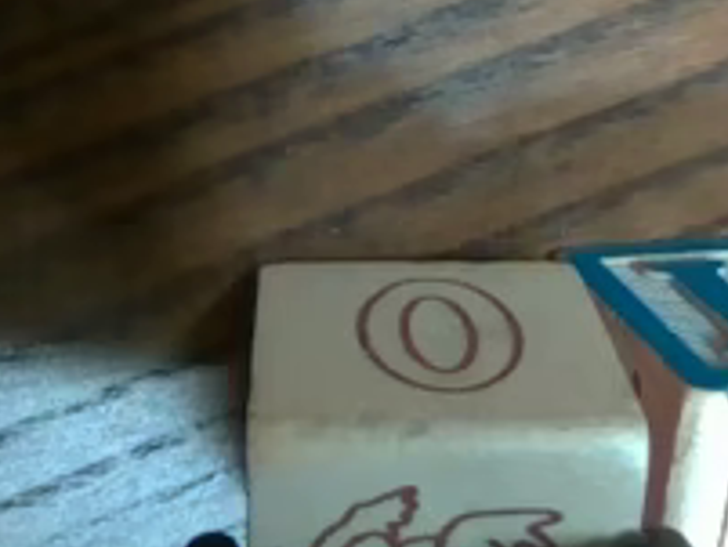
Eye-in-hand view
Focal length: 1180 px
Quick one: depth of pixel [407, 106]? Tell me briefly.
The camera is 11.1cm from pixel [407, 106].
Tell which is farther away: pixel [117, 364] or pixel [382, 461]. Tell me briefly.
I think pixel [117, 364].
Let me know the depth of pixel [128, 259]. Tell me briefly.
It's roughly 11.0cm from the lens.
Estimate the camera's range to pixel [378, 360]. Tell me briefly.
That's 9.7cm.
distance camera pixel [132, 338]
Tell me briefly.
Maybe 11.3cm.
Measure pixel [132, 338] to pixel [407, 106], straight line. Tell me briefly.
Roughly 3.4cm in a straight line.
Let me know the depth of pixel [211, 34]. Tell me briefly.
That's 10.3cm.
